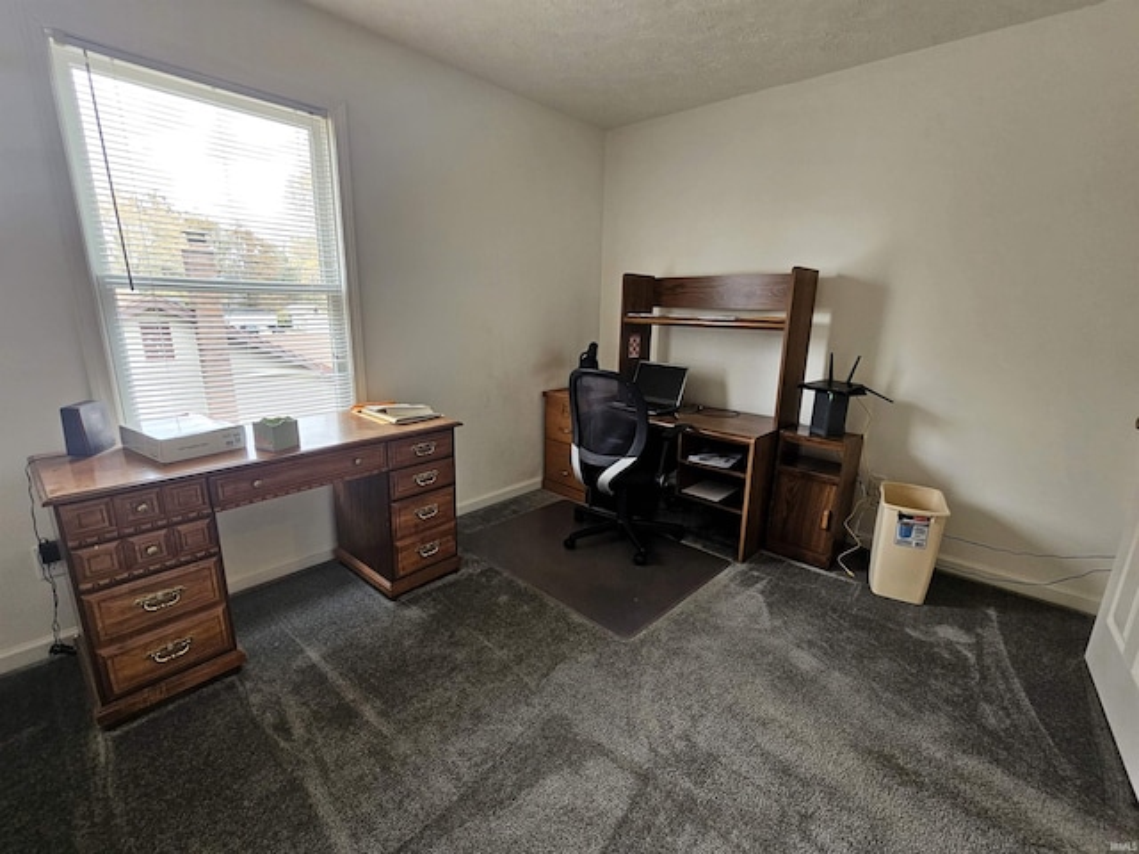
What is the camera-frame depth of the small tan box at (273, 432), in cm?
190.2
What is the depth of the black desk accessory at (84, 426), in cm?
175.6
